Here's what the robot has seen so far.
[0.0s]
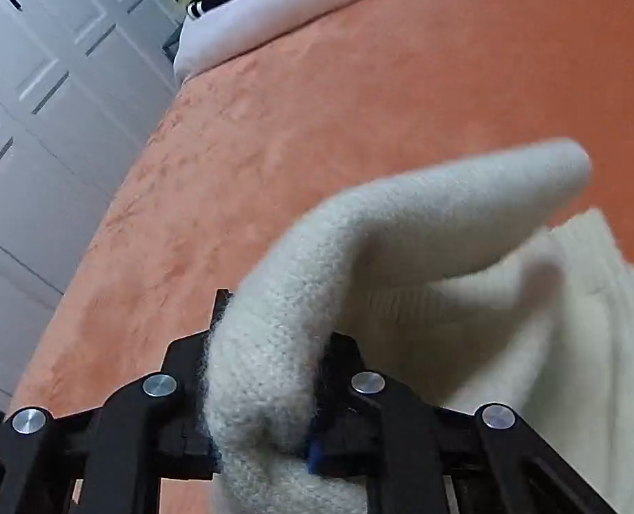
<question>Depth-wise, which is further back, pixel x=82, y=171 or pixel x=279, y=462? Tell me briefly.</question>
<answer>Probably pixel x=82, y=171.</answer>
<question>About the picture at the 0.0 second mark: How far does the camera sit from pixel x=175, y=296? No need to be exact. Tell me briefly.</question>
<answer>Around 51 centimetres.</answer>
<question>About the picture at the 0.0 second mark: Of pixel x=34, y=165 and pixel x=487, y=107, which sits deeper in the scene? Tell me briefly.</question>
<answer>The farther one is pixel x=34, y=165.</answer>
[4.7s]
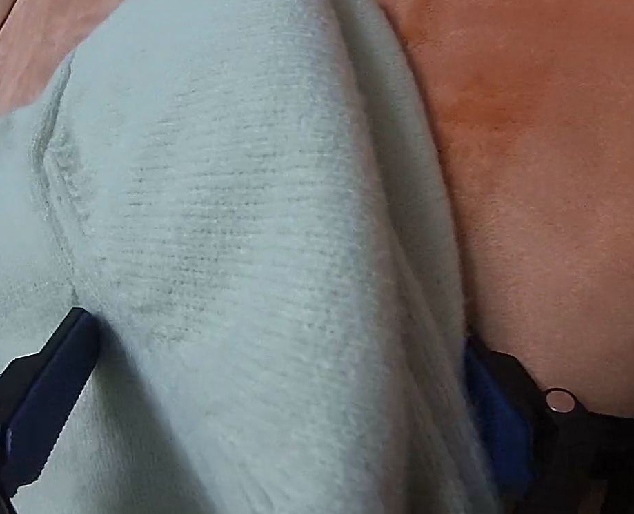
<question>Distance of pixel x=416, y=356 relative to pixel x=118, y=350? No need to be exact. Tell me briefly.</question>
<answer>That's roughly 8 centimetres.</answer>
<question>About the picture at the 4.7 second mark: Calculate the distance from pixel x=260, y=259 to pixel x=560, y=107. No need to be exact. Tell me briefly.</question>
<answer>8 centimetres or so.</answer>
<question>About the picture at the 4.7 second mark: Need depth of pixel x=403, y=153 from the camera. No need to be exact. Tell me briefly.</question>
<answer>Somewhere near 11 centimetres.</answer>
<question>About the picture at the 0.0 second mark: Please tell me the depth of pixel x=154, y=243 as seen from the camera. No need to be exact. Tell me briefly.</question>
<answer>It's roughly 62 centimetres from the lens.</answer>
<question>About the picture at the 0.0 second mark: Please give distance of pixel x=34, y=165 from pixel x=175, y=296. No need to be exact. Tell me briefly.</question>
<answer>Around 105 centimetres, point to point.</answer>
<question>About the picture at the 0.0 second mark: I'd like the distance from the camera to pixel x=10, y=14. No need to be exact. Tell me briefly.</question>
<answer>That's 106 centimetres.</answer>
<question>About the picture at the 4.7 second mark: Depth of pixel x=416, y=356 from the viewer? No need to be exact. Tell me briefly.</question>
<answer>Approximately 9 centimetres.</answer>
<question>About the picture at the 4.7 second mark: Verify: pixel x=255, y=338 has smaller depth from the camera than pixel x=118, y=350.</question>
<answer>yes</answer>
